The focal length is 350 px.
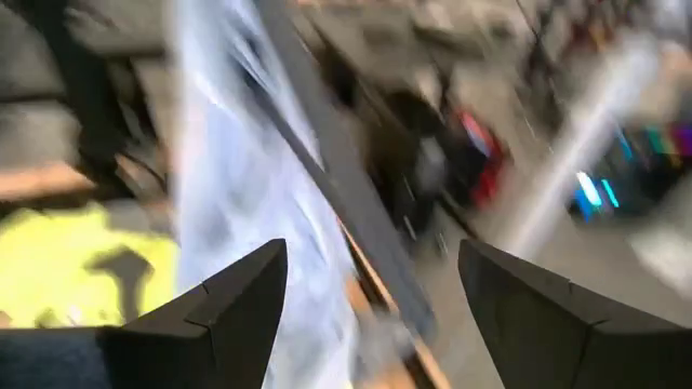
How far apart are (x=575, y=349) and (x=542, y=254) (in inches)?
78.16

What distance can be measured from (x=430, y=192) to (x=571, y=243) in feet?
3.32

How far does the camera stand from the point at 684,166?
5.916 feet

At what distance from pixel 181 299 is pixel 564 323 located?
71 mm

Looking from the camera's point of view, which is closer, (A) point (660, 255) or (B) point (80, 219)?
(B) point (80, 219)

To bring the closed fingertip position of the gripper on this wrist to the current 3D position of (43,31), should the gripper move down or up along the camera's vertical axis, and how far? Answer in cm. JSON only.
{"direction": "up", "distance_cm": 24.7}

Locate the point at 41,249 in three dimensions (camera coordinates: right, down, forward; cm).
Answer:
(-48.6, 8.9, 55.8)

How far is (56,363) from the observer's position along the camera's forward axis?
0.115 feet

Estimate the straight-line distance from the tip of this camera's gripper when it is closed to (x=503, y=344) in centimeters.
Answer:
4.2

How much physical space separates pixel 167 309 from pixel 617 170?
7.661 feet

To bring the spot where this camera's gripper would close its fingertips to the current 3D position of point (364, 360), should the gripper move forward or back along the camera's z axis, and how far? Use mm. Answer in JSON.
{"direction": "forward", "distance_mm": 364}

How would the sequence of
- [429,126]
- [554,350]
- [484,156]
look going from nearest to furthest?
1. [554,350]
2. [429,126]
3. [484,156]

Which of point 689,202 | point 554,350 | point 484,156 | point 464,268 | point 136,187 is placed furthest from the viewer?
point 689,202

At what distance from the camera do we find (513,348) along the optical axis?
0.261 ft

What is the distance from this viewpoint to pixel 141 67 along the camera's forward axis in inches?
32.45

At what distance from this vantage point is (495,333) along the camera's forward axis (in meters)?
0.09

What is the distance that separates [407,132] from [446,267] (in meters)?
0.74

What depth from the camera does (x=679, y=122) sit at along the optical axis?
185.6 centimetres

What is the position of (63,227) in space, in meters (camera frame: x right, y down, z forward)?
(-0.480, 0.058, 0.593)

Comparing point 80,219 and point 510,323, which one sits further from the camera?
point 80,219

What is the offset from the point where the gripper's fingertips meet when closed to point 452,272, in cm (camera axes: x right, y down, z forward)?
(49.5, 35.0, 152.1)

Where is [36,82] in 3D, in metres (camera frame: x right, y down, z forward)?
(-0.690, -0.249, 0.779)

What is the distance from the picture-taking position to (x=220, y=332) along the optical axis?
2.36 inches

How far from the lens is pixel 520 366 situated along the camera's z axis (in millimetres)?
77

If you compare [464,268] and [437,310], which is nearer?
[464,268]

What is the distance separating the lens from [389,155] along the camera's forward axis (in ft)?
4.24

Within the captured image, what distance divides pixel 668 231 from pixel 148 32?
106.11 inches
